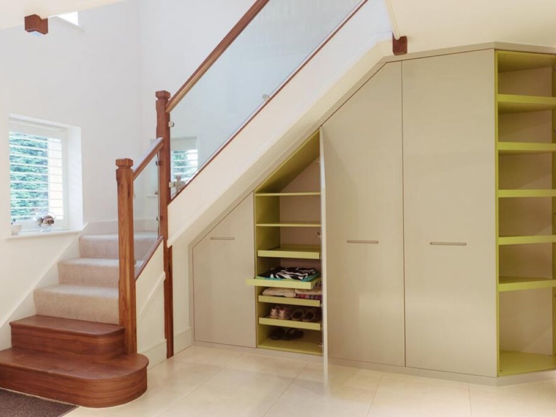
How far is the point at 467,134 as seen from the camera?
106 inches

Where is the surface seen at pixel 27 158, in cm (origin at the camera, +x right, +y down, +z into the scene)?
(-219, -44, 340)

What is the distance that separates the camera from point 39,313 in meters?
3.15

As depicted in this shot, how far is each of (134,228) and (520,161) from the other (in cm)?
305

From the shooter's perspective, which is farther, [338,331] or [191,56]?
[191,56]

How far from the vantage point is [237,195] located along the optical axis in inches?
131

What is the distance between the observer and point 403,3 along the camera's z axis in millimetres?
2029

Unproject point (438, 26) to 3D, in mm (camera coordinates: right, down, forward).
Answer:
(974, -1106, 2332)

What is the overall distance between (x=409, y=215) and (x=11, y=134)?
328 centimetres

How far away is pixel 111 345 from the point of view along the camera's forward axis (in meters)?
2.69

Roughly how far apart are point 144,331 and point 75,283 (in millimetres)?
853

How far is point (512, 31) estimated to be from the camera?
2.41 metres

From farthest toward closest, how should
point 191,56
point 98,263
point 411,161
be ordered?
point 191,56 > point 98,263 > point 411,161

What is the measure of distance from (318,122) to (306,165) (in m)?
0.59

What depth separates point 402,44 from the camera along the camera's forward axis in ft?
8.45

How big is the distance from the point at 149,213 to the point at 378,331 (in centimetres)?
203

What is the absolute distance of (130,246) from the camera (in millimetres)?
2814

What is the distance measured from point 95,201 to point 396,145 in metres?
3.03

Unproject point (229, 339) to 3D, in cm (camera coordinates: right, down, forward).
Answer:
(-43, 115, 341)

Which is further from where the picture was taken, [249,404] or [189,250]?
[189,250]

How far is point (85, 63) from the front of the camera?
3.92 m

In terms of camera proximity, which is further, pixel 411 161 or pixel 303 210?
pixel 303 210

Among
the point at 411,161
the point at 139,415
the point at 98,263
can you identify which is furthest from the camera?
the point at 98,263
